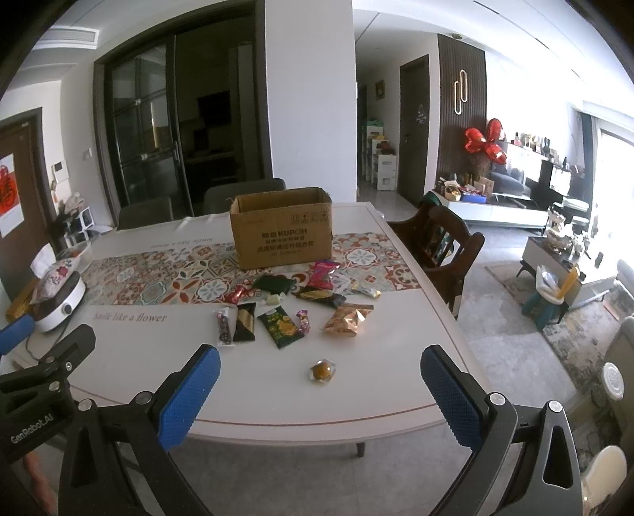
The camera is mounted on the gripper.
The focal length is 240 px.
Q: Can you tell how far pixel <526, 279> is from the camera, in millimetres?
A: 1619 mm.
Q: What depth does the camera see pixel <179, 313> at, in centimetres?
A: 45.4 cm.
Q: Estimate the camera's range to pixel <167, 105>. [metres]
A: 1.240 m.
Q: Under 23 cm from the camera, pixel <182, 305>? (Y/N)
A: N.
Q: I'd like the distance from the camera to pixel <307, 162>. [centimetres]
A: 156.1 cm.
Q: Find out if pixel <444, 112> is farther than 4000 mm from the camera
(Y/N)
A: N.
